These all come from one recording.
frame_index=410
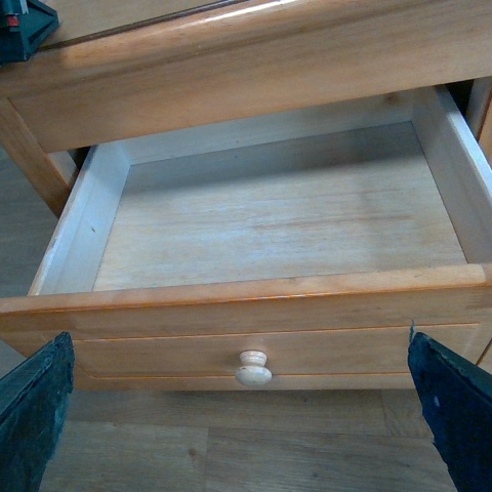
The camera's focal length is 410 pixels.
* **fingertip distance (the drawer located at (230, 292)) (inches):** 5.5
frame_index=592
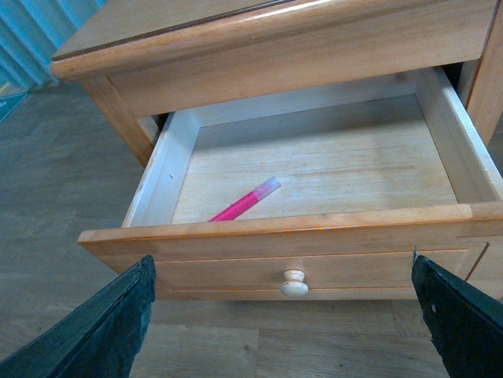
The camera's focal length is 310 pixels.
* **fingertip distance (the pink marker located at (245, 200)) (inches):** 11.6
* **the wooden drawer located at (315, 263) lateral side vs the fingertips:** right
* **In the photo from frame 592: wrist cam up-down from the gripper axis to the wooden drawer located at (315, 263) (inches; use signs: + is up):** -4.7
